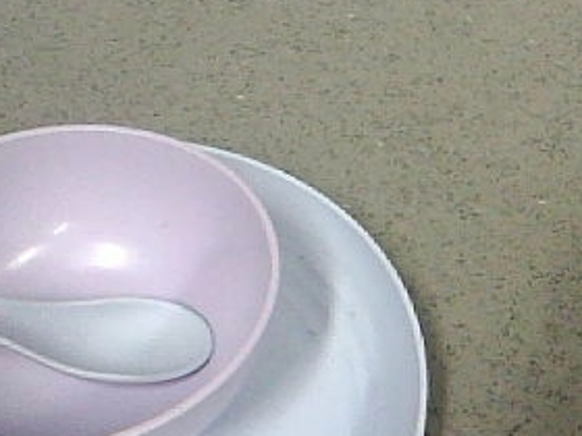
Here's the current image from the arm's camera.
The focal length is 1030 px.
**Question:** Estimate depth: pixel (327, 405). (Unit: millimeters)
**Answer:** 357 millimeters.

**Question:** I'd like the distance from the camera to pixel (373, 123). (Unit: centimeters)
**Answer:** 47.0 centimeters.

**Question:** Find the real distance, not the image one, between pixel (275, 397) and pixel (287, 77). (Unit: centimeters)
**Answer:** 18.4 centimeters.

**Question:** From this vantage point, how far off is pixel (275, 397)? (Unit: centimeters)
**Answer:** 36.2 centimeters.

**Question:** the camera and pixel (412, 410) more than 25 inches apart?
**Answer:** No.

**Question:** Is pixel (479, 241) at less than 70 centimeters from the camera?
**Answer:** Yes.

